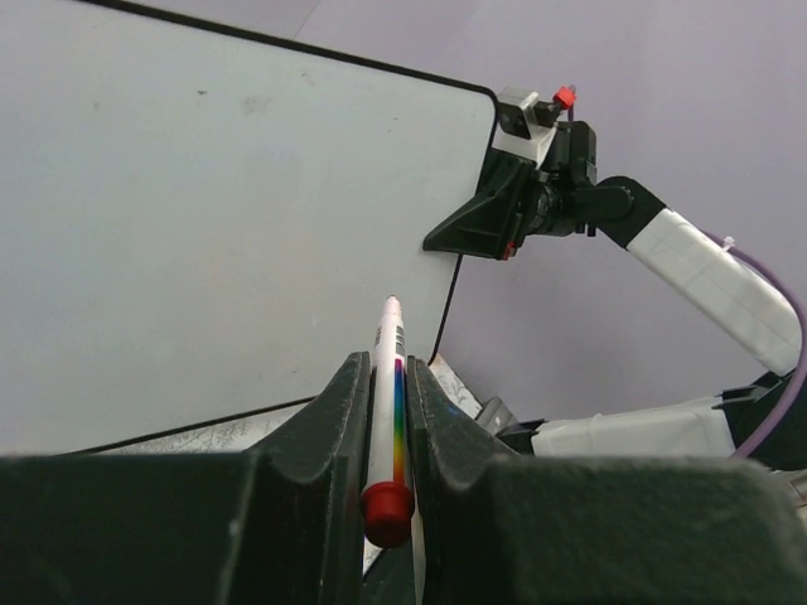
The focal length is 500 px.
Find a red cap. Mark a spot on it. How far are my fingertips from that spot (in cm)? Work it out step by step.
Where the fingertips would meet: pixel (389, 367), depth: about 14.9 cm
Red cap: pixel (387, 503), depth: about 8.8 cm
Forward = object depth - fingertip depth = 8.8 - 14.9 = -6.1 cm
Right of the fingertips: about 0.0 cm
Down from the fingertips: about 1.7 cm
Distance = sqrt(forward^2 + right^2 + down^2) = sqrt((-6.1)^2 + 0.0^2 + 1.7^2) = 6.3 cm
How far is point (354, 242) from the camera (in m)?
0.41
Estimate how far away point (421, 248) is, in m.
0.47
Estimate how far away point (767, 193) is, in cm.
62.3
